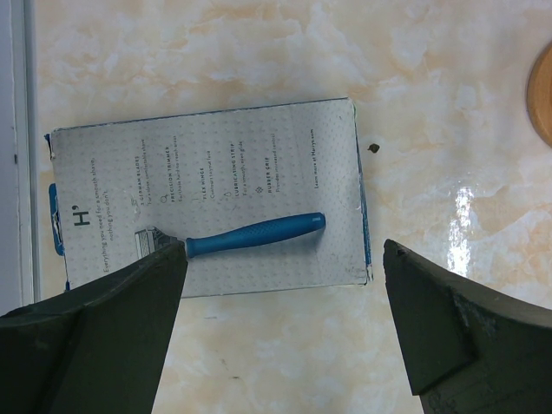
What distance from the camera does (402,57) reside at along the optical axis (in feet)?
0.74

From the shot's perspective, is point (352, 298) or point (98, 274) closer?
point (98, 274)

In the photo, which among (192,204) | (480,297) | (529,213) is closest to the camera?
(480,297)

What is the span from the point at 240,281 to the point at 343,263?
0.209 ft

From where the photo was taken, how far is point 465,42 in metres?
0.22

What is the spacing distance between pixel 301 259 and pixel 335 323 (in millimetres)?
67

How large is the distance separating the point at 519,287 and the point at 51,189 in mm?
326

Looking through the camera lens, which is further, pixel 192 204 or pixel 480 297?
pixel 192 204

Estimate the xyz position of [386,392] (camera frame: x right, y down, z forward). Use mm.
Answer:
(80, 134, 242)

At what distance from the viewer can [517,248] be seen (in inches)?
9.04

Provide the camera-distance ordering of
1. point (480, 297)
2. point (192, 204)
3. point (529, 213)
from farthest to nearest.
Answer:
point (529, 213), point (192, 204), point (480, 297)

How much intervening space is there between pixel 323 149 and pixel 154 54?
0.455 ft

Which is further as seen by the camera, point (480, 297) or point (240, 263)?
point (240, 263)

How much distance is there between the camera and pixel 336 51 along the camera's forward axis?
8.98 inches

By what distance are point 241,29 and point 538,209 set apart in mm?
237

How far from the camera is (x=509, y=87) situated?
223 millimetres

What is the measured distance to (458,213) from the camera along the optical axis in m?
0.23

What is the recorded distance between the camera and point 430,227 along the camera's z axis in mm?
232

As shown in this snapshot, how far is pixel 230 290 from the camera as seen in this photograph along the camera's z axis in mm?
210

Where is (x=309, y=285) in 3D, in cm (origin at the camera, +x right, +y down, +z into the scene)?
(2.0, 4.8, 20.7)

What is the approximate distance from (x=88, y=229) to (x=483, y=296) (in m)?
0.21

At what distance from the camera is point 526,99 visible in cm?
22.2

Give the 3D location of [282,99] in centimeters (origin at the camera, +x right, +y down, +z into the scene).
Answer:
(0.5, -7.4, 23.2)
